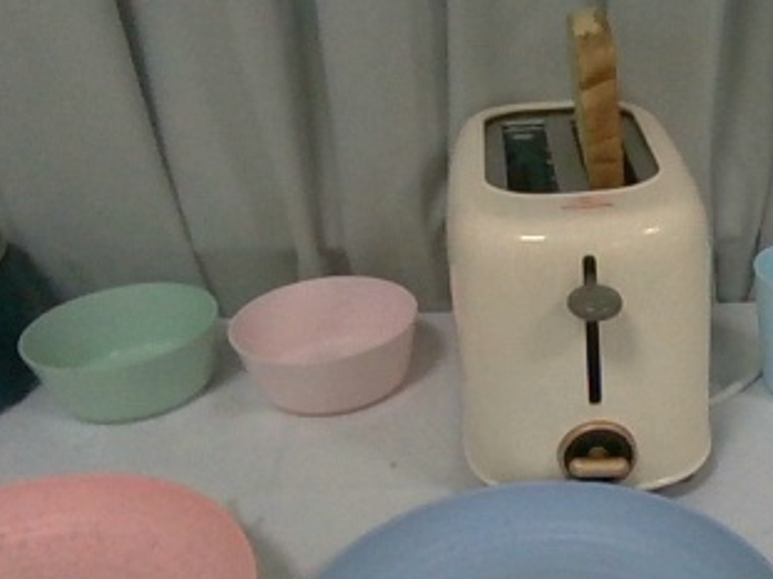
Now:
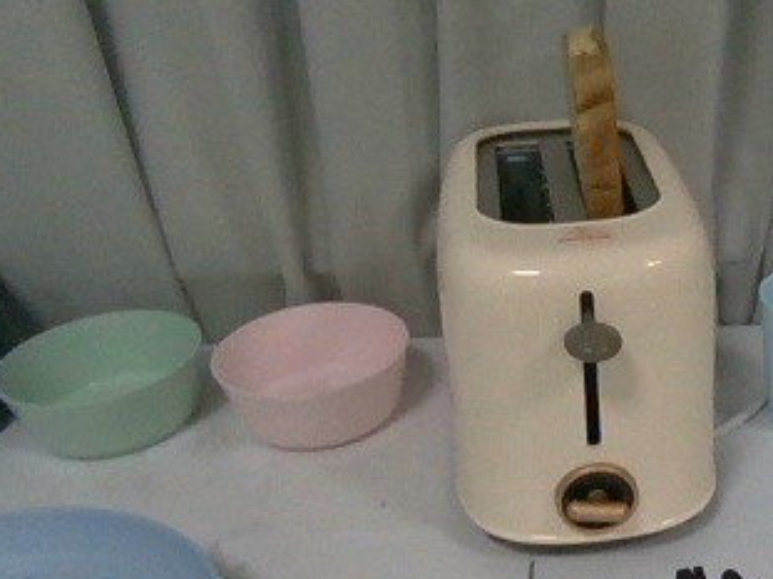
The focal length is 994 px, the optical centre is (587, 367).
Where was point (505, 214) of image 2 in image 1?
[512, 186]
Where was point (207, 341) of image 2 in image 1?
[223, 313]
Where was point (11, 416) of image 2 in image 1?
[36, 381]
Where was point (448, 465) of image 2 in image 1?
[455, 430]
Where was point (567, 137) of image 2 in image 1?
[571, 116]
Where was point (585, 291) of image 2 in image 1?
[587, 256]
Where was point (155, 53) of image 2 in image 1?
[176, 33]
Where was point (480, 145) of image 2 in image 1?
[488, 123]
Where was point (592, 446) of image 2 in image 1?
[594, 404]
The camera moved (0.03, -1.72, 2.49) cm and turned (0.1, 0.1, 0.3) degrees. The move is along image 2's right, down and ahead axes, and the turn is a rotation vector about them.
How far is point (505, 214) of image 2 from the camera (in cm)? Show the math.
In image 1: (512, 186)
Lens distortion: small
Without the rotation = (512, 186) rotated by (-0.1, -0.1, -0.3) degrees = (509, 188)
Disparity in y = 188 - 214 = -26 px
Pixels from centre = 188 - 367 = -179 px
Depth = (focal length · move down - pixels from centre · move ahead) / disparity = (994 · (-1.72) - (-179) · 2.49) / (-26) = (-1709.68 - (-445.71)) / (-26) = -1263.97 / (-26) = 48.6 cm
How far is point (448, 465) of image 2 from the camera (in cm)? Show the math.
In image 1: (455, 430)
Lens distortion: small
Without the rotation = (455, 430) rotated by (-0.1, -0.1, -0.3) degrees = (454, 432)
Disparity in y = 432 - 465 = -33 px
Pixels from centre = 432 - 367 = 65 px
Depth = (focal length · move down - pixels from centre · move ahead) / disparity = (994 · (-1.72) - 65 · 2.49) / (-33) = (-1709.68 - 161.85) / (-33) = -1871.53 / (-33) = 56.7 cm
